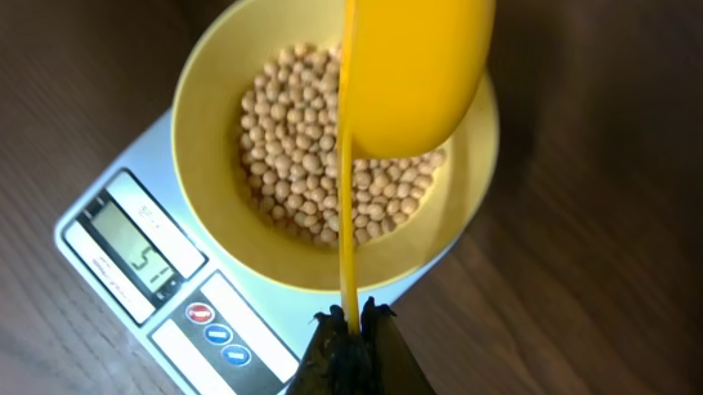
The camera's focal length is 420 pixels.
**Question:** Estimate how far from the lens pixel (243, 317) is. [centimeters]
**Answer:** 21.2 centimetres

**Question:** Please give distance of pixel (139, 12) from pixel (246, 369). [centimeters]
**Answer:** 21.1 centimetres

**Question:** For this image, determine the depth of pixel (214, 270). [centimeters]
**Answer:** 21.3 centimetres

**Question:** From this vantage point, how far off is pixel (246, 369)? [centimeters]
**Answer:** 21.4 centimetres

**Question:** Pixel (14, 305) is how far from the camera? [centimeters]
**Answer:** 23.5 centimetres

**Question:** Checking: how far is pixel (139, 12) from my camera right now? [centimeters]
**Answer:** 23.9 centimetres

